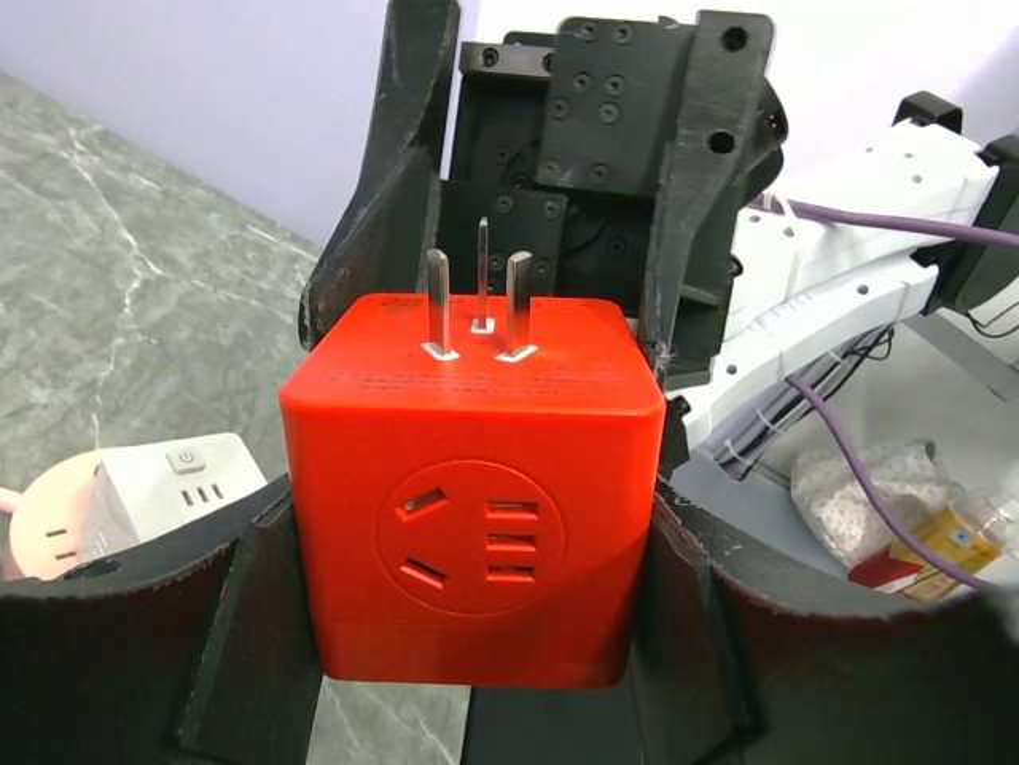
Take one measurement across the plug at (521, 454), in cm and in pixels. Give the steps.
Real size ~ 5.5 cm
Edges: (286, 445), (657, 460)
Size in pixels = sqrt((657 - 286)**2 + (460 - 445)**2) = 371 px
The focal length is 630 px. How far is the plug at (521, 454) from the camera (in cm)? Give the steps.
Depth = focal length * real size / size in pixels = 630 * 5.5 / 371 = 9.3 cm
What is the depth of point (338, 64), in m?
0.59
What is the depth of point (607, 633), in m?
0.03
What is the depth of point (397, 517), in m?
0.10
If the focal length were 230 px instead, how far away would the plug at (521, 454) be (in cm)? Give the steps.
Depth = focal length * real size / size in pixels = 230 * 5.5 / 371 = 3.4 cm
